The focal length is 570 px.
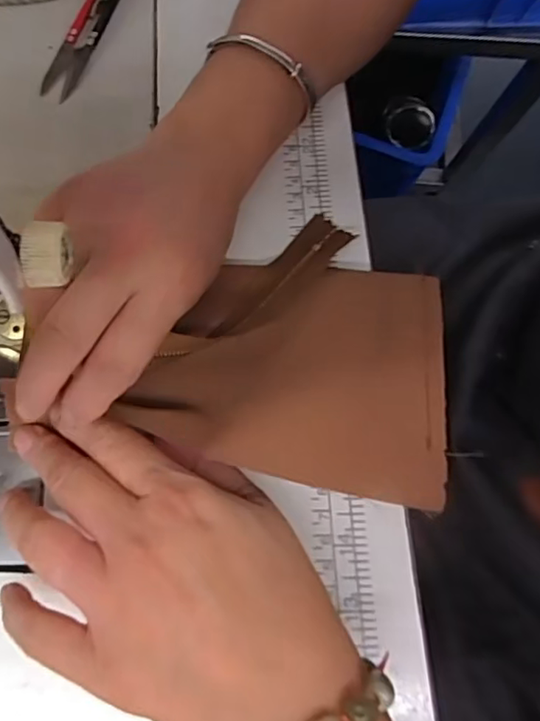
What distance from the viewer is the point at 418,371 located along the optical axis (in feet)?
0.949

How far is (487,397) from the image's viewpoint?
0.440m

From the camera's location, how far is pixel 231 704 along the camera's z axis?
0.692ft

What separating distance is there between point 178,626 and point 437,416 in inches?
5.67

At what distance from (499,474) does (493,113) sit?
599mm

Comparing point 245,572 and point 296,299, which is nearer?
point 245,572

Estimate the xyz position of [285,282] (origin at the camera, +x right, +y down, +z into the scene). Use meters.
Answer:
(0.006, -0.042, 0.295)

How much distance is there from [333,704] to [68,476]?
0.120 metres

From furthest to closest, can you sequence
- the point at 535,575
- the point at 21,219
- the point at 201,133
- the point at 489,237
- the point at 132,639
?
the point at 489,237, the point at 535,575, the point at 21,219, the point at 201,133, the point at 132,639

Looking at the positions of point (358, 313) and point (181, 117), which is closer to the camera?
point (181, 117)

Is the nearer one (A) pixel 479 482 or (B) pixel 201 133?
(B) pixel 201 133

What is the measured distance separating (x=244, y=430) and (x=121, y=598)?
0.083 m

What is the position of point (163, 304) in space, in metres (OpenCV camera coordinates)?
(-0.042, -0.023, 0.218)

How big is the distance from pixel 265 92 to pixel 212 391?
0.146m

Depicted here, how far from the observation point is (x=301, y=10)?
10.52 inches

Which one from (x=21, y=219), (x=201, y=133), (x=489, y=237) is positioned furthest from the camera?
(x=489, y=237)

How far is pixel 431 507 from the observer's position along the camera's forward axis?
0.874ft

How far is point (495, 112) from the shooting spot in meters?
0.820

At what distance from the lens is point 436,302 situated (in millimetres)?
301

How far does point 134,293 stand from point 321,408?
0.340ft

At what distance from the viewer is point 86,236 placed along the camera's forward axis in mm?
211

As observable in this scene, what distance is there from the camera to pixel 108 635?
21.1cm

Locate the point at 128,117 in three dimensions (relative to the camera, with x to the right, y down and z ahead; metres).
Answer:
(-0.084, -0.144, 0.311)
